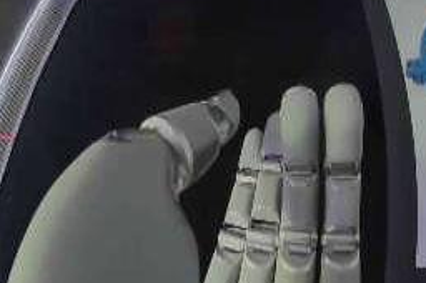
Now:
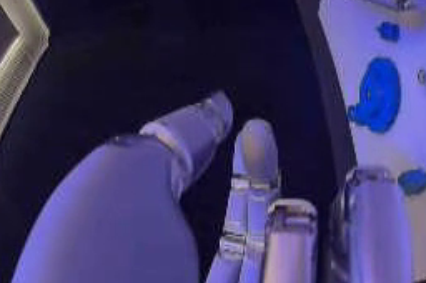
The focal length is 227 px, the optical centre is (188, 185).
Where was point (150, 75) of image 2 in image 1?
[186, 23]
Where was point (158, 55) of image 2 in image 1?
[195, 3]
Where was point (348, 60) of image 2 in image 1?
[407, 12]
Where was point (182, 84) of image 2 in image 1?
[220, 32]
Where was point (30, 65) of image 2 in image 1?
[62, 17]
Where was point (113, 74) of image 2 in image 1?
[148, 22]
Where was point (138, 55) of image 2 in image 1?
[174, 3]
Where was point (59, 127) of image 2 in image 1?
[92, 77]
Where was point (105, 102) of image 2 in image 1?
[140, 50]
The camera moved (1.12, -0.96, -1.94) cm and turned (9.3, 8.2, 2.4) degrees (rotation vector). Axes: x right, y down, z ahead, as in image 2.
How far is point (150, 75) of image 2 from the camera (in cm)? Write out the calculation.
Same point in image 1: (186, 23)
Lens distortion: too large to triangulate
Depth by eye ≈ 98.5 cm
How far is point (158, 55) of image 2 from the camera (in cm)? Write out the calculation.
Same point in image 1: (195, 3)
Lens distortion: too large to triangulate
Depth by eye ≈ 101.8 cm
